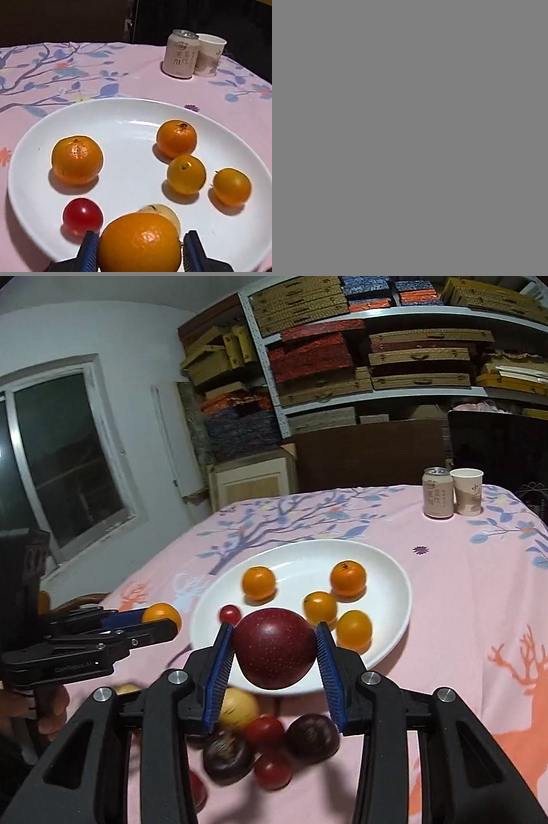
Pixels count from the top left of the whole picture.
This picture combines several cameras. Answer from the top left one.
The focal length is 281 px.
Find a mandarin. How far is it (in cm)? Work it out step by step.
Pixel: (76, 160)
Edge pixels: (51, 161), (102, 161)
Size in pixels = 102 - 51 = 51 px
Actual size: about 4.6 cm
Depth = focal length * actual size / size in pixels = 281 * 4.6 / 51 = 25.3 cm
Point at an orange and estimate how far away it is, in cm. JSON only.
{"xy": [140, 252], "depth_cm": 10.3}
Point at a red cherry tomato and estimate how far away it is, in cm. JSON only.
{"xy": [82, 216], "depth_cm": 20.3}
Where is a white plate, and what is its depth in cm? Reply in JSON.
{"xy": [125, 115], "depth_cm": 34.6}
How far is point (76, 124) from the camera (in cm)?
31.5
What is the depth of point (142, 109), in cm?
35.2
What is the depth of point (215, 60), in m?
0.553
